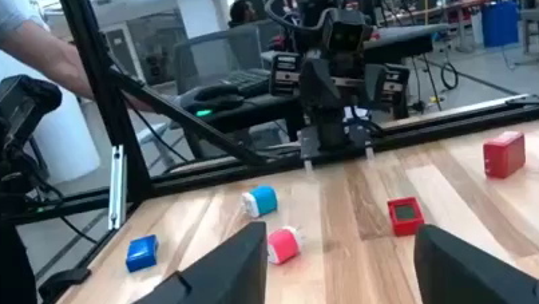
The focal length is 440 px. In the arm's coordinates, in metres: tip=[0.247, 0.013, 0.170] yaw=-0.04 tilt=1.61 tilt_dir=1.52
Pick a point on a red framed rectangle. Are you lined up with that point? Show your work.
Red framed rectangle: at (405, 226)
Where the gripper would land, going straight down: below the image
Error right in the image ~ 0.070 m
Error up in the image ~ 0.336 m
Image right, in the arm's axes = (cos(yaw), sin(yaw)) = (cos(-0.04), sin(-0.04)) = (0.999, -0.040)
Image up, in the arm's axes = (-sin(yaw), cos(yaw)) = (0.040, 0.999)
Move = error right * image right + error up * image up = 0.070 * (0.999, -0.040) + 0.336 * (0.040, 0.999) = (0.083, 0.333) m
Goal = tip + move = (0.247, 0.013) + (0.083, 0.333) = (0.330, 0.346) m
Distance to move = sqrt(0.083**2 + 0.333**2) = 0.343 m
Lined up (within 0.02 m)? 0.343 >= 0.02, so no
